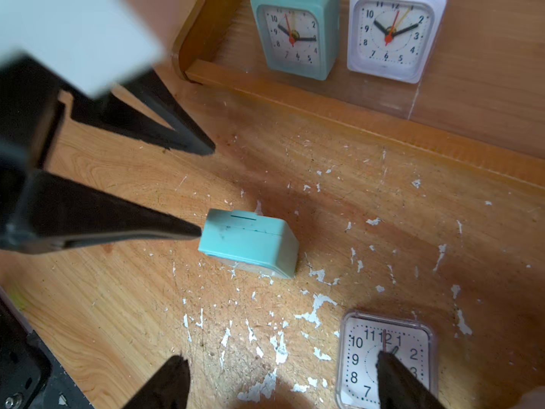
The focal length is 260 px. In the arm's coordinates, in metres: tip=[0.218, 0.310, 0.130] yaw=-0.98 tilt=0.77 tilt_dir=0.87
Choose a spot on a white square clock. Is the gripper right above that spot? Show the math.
White square clock: pixel (393, 35)
Where the gripper would land: (320, 330)
Offset right in the image ~ 0.065 m
Offset up in the image ~ 0.195 m
Image right, in the arm's axes = (cos(yaw), sin(yaw)) = (cos(-0.98), sin(-0.98)) = (0.557, -0.830)
Image up, in the arm's axes = (-sin(yaw), cos(yaw)) = (0.830, 0.557)
Move = offset right * image right + offset up * image up = 0.065 * (0.557, -0.830) + 0.195 * (0.830, 0.557) = (0.198, 0.055) m
Goal = tip + move = (0.218, 0.310) + (0.198, 0.055) = (0.416, 0.365) m
Distance to move = sqrt(0.198**2 + 0.055**2) = 0.205 m
Lined up (within 0.02 m)? 0.205 >= 0.02, so no
